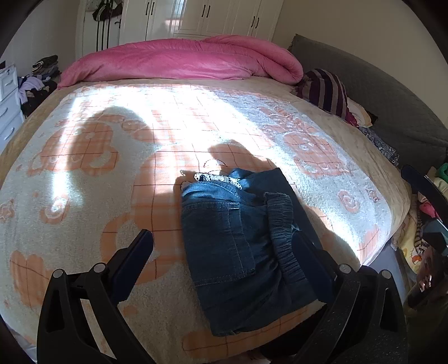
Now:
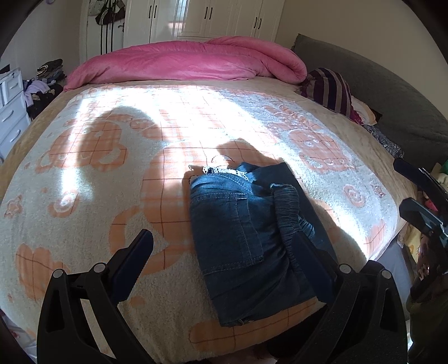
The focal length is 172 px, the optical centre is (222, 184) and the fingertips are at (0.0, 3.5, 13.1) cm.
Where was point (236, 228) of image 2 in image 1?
[227, 239]
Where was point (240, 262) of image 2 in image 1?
[231, 275]
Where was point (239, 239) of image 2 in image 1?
[231, 252]
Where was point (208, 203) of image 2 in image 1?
[199, 212]
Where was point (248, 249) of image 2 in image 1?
[240, 262]
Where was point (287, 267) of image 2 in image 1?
[279, 279]
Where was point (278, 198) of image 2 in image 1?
[271, 208]
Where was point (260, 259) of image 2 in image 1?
[252, 271]
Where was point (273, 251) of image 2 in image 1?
[265, 263]
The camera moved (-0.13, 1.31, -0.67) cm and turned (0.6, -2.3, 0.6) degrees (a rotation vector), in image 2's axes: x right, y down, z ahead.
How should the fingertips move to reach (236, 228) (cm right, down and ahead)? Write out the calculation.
Match in image 1: (227, 239)
Lens distortion: too large to triangulate
Depth by eye ≈ 18.4 cm
Right of the camera = (x − centre x) × depth / focal length = (236 − 222) × 18.4 / 172 = 1.5 cm
Down from the camera = (y − centre y) × depth / focal length = (228 − 184) × 18.4 / 172 = 4.7 cm
Offset = (right, down, depth) − fingertips = (1.5, 4.7, 18.4) − (0.0, 3.5, 13.1) = (1.5, 1.2, 5.3) cm
Between the fingers? no
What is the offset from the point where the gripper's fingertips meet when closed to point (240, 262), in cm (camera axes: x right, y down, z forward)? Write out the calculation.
Match in image 1: (231, 275)
Lens distortion: too large to triangulate
Depth by eye ≈ 15.7 cm
Right of the camera ≈ 1.8 cm
Down from the camera ≈ 7.8 cm
Offset = (right, down, depth) − fingertips = (1.8, 7.8, 15.7) − (0.0, 3.5, 13.1) = (1.8, 4.3, 2.6) cm
Between the fingers? no
